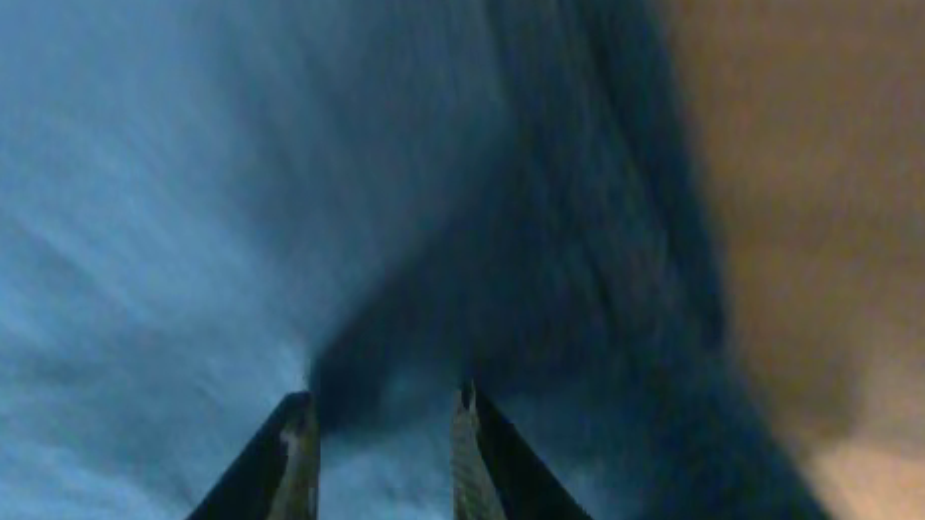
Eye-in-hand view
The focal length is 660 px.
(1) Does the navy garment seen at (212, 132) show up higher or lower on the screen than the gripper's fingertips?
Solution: Higher.
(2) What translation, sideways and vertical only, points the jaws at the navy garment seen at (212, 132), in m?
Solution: Left 0.029 metres; up 0.035 metres.
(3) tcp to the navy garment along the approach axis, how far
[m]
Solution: 0.036 metres.
